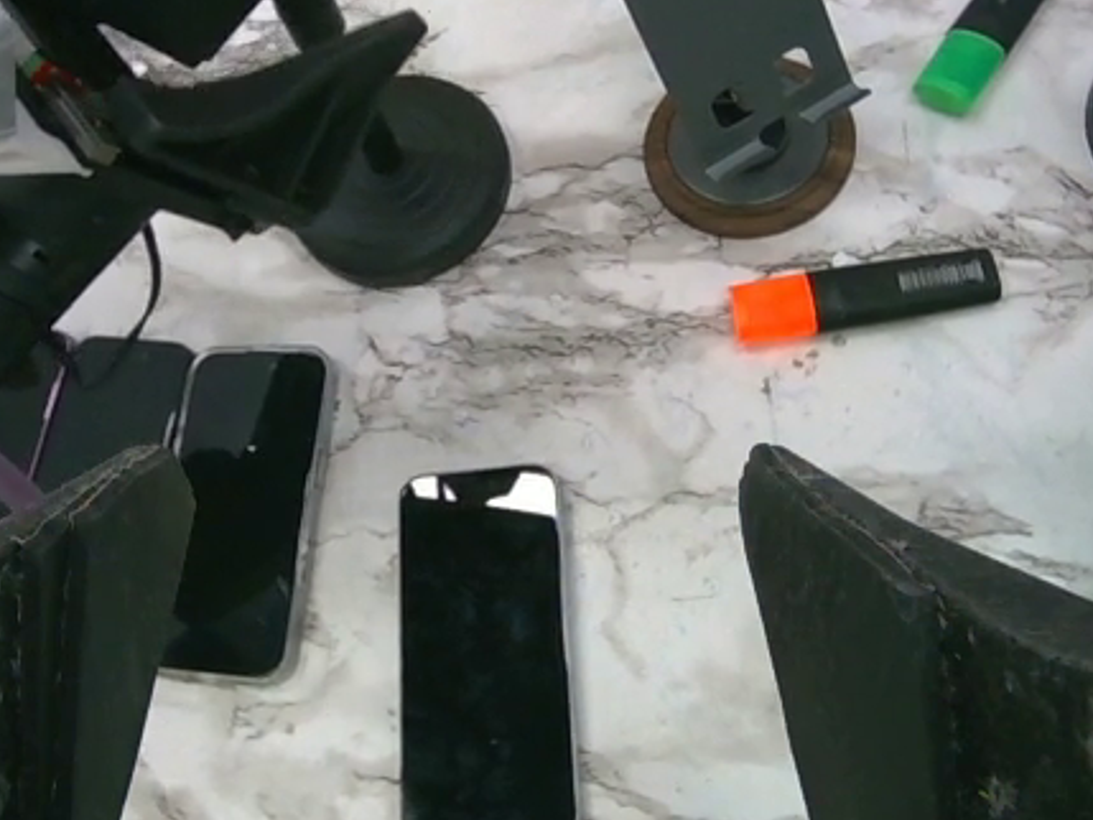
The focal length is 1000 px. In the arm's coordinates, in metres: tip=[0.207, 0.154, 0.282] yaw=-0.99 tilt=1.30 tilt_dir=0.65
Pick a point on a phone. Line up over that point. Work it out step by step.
Phone: pixel (485, 719)
Going straight down, the gripper lands at: (664, 668)
Error right in the picture ≈ -0.071 m
Error up in the picture ≈ -0.017 m
Picture right, in the arm's axes = (cos(yaw), sin(yaw)) = (cos(-0.99), sin(-0.99)) = (0.549, -0.836)
Picture up, in the arm's axes = (-sin(yaw), cos(yaw)) = (0.836, 0.549)
Move = error right · picture right + error up · picture up = -0.071 · (0.549, -0.836) + (-0.017) · (0.836, 0.549) = (-0.053, 0.050) m
Goal = tip + move = (0.207, 0.154) + (-0.053, 0.050) = (0.154, 0.204) m
Distance to move = √((-0.053)² + 0.050²) = 0.073 m
Lined up to begin with (within 0.02 m)? 0.073 ≥ 0.02, so no
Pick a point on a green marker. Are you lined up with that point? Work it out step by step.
Green marker: pixel (1002, 11)
Going straight down, the gripper lands at: (664, 668)
Error right in the picture ≈ 0.171 m
Error up in the picture ≈ 0.266 m
Picture right, in the arm's axes = (cos(yaw), sin(yaw)) = (cos(-0.99), sin(-0.99)) = (0.549, -0.836)
Picture up, in the arm's axes = (-sin(yaw), cos(yaw)) = (0.836, 0.549)
Move = error right · picture right + error up · picture up = 0.171 · (0.549, -0.836) + 0.266 · (0.836, 0.549) = (0.316, 0.003) m
Goal = tip + move = (0.207, 0.154) + (0.316, 0.003) = (0.523, 0.157) m
Distance to move = √(0.316² + 0.003²) = 0.316 m
Lined up (within 0.02 m)? 0.316 ≥ 0.02, so no
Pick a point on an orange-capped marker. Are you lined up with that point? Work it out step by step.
Orange-capped marker: pixel (803, 304)
Going straight down, the gripper lands at: (664, 668)
Error right in the picture ≈ 0.069 m
Error up in the picture ≈ 0.138 m
Picture right, in the arm's axes = (cos(yaw), sin(yaw)) = (cos(-0.99), sin(-0.99)) = (0.549, -0.836)
Picture up, in the arm's axes = (-sin(yaw), cos(yaw)) = (0.836, 0.549)
Move = error right · picture right + error up · picture up = 0.069 · (0.549, -0.836) + 0.138 · (0.836, 0.549) = (0.153, 0.018) m
Goal = tip + move = (0.207, 0.154) + (0.153, 0.018) = (0.360, 0.172) m
Distance to move = √(0.153² + 0.018²) = 0.154 m
Lined up (within 0.02 m)? 0.154 ≥ 0.02, so no
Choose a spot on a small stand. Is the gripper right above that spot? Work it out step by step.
Small stand: pixel (752, 133)
Going straight down, the gripper lands at: (664, 668)
Error right in the picture ≈ 0.056 m
Error up in the picture ≈ 0.195 m
Picture right, in the arm's axes = (cos(yaw), sin(yaw)) = (cos(-0.99), sin(-0.99)) = (0.549, -0.836)
Picture up, in the arm's axes = (-sin(yaw), cos(yaw)) = (0.836, 0.549)
Move = error right · picture right + error up · picture up = 0.056 · (0.549, -0.836) + 0.195 · (0.836, 0.549) = (0.194, 0.060) m
Goal = tip + move = (0.207, 0.154) + (0.194, 0.060) = (0.401, 0.214) m
Distance to move = √(0.194² + 0.060²) = 0.203 m
Lined up (within 0.02 m)? 0.203 ≥ 0.02, so no
